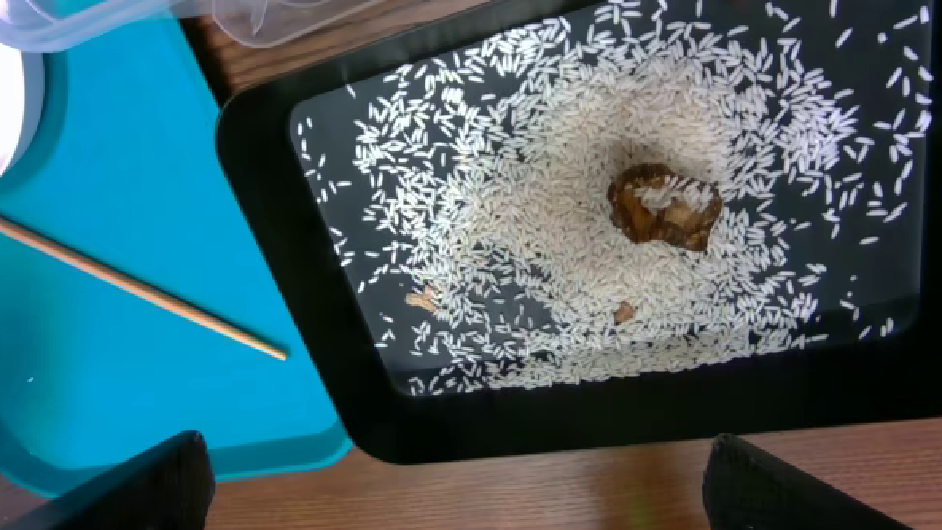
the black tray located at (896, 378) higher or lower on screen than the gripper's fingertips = higher
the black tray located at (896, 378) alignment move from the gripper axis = 7.3 inches to the right, then 2.4 inches down
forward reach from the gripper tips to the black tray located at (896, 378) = 4.3 inches
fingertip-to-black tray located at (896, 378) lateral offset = 7.3 inches to the right
